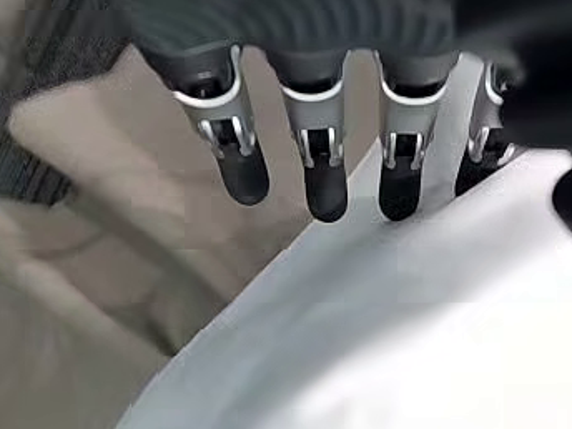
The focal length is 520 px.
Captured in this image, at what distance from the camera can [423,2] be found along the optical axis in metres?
0.066

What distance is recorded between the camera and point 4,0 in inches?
29.76

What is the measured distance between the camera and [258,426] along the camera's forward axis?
0.140 meters

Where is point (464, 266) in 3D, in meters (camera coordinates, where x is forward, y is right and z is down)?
(0.145, 0.051, 0.015)

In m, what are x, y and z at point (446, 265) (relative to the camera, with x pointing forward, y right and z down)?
(0.146, 0.046, 0.014)

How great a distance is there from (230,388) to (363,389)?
39mm

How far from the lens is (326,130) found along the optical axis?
0.143 m

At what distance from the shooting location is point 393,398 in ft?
0.462

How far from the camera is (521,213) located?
5.70 inches

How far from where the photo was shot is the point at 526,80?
2.41 inches

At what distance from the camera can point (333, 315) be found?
0.489 feet

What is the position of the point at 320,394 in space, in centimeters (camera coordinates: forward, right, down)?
(13.9, 0.9, 5.0)

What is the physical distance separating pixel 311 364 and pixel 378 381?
0.020 meters

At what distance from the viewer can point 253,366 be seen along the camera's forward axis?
15.0 centimetres

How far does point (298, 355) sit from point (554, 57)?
109 millimetres
